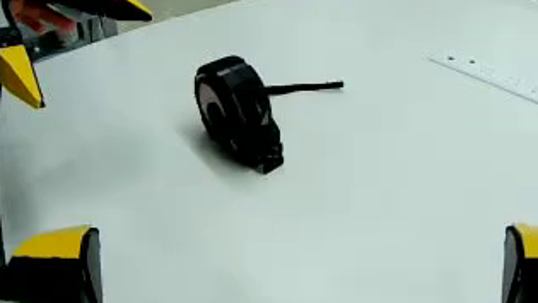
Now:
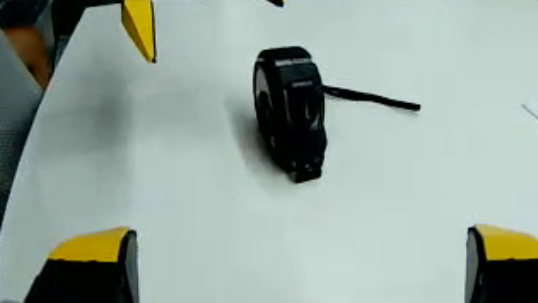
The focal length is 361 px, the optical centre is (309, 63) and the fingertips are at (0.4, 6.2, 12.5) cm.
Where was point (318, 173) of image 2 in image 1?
[281, 160]
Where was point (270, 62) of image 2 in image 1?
[212, 74]
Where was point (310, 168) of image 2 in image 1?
[273, 157]
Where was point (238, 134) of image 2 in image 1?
[194, 147]
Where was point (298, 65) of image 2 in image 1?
[237, 71]
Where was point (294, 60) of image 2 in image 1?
[232, 67]
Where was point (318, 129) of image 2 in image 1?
[268, 122]
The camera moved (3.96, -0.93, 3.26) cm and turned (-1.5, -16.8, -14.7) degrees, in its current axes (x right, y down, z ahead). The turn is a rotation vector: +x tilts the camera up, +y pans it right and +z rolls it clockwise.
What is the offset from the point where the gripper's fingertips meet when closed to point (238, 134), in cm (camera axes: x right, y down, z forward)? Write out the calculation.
Same point in image 1: (194, 147)
Lens distortion: too large to triangulate
Depth ≈ 33.4 cm
Right of the camera ≈ -6.8 cm
Down from the camera ≈ 6.8 cm
Offset = (right, down, depth) - fingertips = (-6.8, 6.8, 33.4) - (0.4, 6.2, 12.5) = (-7.2, 0.6, 20.9) cm
Between the fingers? no
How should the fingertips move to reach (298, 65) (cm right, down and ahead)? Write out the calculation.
Same point in image 1: (237, 71)
Lens distortion: small
Without the rotation = (237, 71) rotated by (1.5, 16.8, 14.7) degrees = (344, 57)
Parallax in x = 344 - 298 = 46 px
Pixels from centre = 344 - 309 = 35 px
Depth = (focal length · move right - pixels from centre · move ahead) / parallax = (361 · 3.96 - 35 · 3.26) / 46 = (1429.56 - 114.1) / 46 = 1315.46 / 46 = 28.6 cm
Right of the camera = (x - centre x) · depth / focal length = (298 - 309) · 28.6 / 361 = -0.9 cm
Down from the camera = (y - centre y) · depth / focal length = (65 - 63) · 28.6 / 361 = 0.2 cm
Offset = (right, down, depth) - fingertips = (-0.9, 0.2, 28.6) - (0.4, 6.2, 12.5) = (-1.3, -6.0, 16.1) cm
Between the fingers? no
